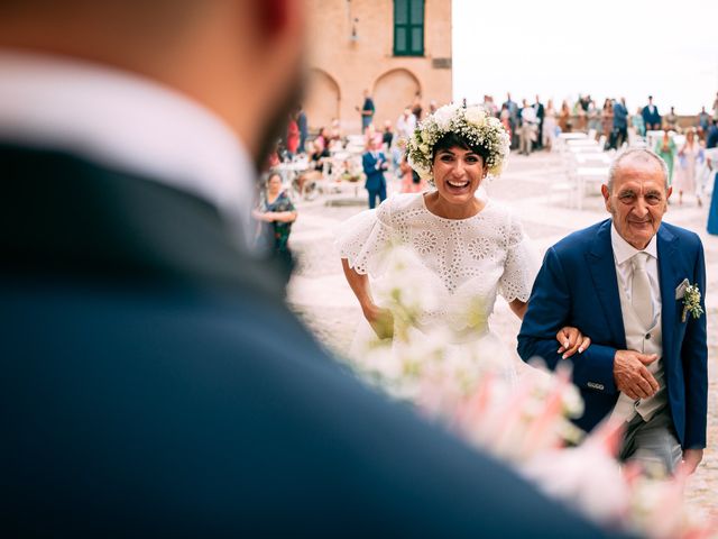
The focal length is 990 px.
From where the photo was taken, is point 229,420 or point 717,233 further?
point 717,233

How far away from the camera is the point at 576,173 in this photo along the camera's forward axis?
17.2 metres

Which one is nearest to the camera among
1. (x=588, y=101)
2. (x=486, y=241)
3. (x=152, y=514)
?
(x=152, y=514)

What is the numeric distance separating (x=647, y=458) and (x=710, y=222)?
11088 millimetres

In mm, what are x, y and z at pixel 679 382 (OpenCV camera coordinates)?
(1057, 372, 3256)

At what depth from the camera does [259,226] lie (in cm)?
115

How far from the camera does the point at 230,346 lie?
538 millimetres

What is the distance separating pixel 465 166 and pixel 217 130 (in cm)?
364

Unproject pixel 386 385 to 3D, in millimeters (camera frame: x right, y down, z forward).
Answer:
(27, 116, 983)

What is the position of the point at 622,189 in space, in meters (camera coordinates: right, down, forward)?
(0.90, -0.27, 3.38)

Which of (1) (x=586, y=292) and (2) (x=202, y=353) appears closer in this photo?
(2) (x=202, y=353)

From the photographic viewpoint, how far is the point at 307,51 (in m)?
0.67

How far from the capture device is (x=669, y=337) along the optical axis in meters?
3.21

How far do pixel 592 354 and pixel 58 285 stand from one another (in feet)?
9.32

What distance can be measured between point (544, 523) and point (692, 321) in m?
2.93

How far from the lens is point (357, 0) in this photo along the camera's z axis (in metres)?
40.0

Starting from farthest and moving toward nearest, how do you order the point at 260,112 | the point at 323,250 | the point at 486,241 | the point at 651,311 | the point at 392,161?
the point at 392,161 → the point at 323,250 → the point at 486,241 → the point at 651,311 → the point at 260,112

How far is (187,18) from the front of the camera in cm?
57

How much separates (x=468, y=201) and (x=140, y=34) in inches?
145

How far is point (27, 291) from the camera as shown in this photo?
53 centimetres

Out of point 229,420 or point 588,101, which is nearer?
point 229,420

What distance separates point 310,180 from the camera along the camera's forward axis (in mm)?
19344

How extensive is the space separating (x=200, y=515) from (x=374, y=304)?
12.2 feet
